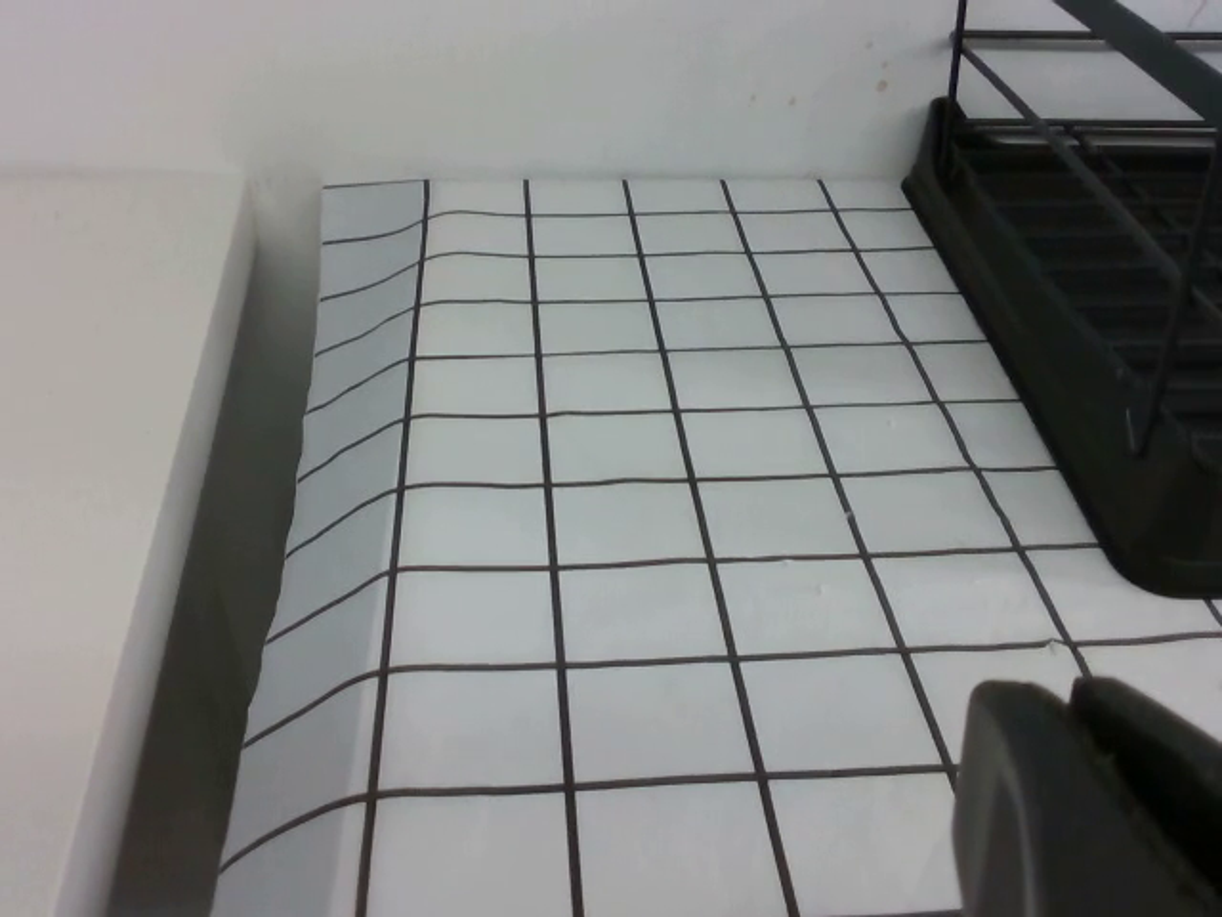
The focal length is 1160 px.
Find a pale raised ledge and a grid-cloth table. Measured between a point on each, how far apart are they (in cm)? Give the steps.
Pale raised ledge: at (96, 533), depth ≈ 32.2 cm
Grid-cloth table: at (631, 518), depth ≈ 33.7 cm
Difference in the image plane ≈ 14.7 cm
Depth difference = 33.7 - 32.2 = 1.5 cm
Straight-line distance = sqrt(difference in the image plane^2 + depth difference^2) = sqrt(14.7^2 + 1.5^2) = 14.8 cm
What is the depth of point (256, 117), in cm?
45.5
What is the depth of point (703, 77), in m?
0.464
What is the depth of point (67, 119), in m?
0.448
